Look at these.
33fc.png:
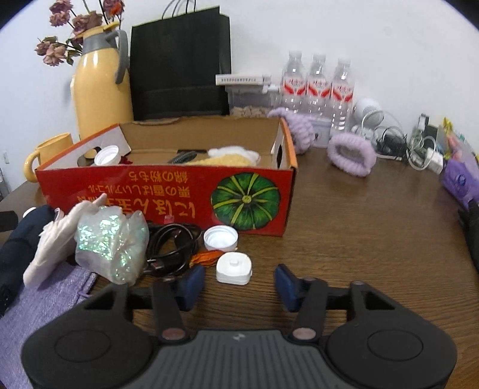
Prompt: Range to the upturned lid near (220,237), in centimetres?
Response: ~19.4 cm

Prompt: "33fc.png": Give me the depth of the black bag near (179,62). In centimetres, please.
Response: ~41.4 cm

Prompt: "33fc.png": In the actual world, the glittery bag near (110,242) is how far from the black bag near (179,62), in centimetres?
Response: ~46.8 cm

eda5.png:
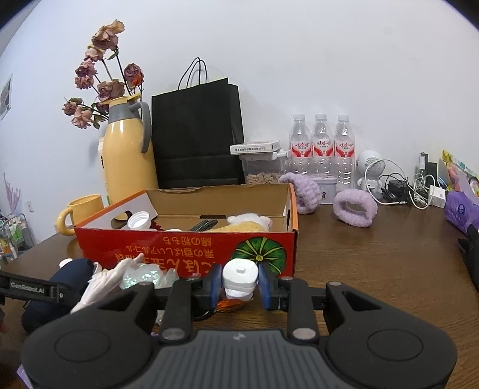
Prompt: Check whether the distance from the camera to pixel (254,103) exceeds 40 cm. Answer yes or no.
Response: yes

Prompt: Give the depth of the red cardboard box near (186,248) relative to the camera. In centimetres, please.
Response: ~23.9 cm

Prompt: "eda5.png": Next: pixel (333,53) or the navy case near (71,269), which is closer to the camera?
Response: the navy case near (71,269)

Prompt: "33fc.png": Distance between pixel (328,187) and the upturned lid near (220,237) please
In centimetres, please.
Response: ~18.5 cm

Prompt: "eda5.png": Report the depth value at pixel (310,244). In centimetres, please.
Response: ~33.0 cm

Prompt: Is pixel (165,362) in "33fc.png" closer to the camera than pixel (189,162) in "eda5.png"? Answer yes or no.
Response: yes

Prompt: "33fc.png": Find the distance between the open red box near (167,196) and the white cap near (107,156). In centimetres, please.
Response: ~16.2 cm

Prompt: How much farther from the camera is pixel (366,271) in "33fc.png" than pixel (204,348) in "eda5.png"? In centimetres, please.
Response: 12.0 cm

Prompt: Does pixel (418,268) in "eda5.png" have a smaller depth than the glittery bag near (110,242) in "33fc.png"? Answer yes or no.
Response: no

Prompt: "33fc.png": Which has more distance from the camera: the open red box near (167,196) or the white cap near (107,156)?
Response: the white cap

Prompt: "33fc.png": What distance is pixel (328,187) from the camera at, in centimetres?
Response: ~29.7 cm

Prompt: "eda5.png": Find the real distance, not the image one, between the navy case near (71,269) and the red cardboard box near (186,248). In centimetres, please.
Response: ~16.7 cm

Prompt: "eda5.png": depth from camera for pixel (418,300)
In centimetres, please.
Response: ~17.4 cm

